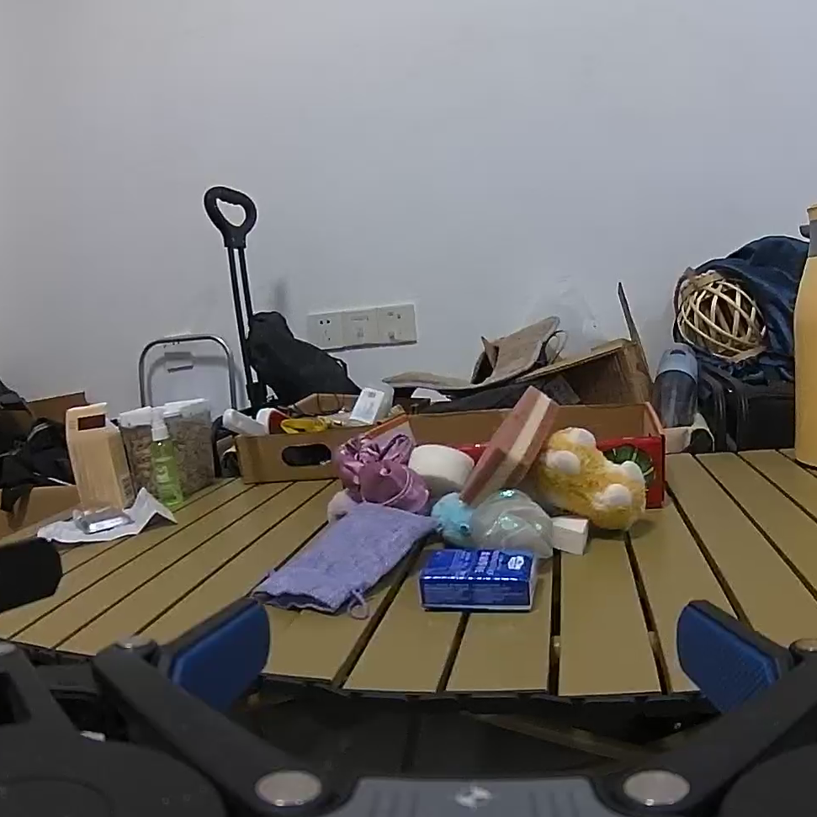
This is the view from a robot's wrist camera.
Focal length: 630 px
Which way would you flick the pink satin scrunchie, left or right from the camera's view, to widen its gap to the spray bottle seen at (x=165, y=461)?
Right.
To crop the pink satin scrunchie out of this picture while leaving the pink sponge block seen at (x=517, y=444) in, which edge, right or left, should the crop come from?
Left.
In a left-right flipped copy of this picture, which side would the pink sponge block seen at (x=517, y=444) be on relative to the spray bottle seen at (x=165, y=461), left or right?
Left.
